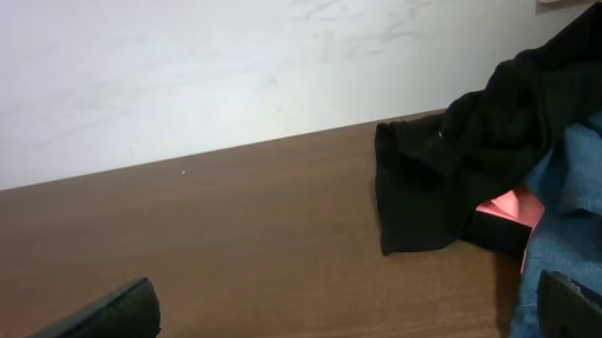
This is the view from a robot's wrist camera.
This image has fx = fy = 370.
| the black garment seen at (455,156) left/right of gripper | right |
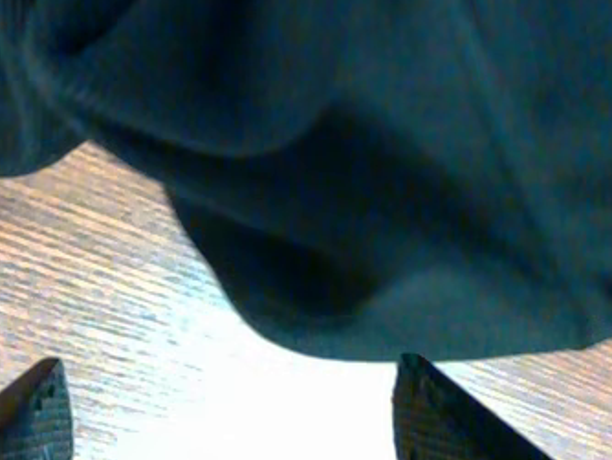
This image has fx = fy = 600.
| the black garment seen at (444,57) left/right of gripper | right |
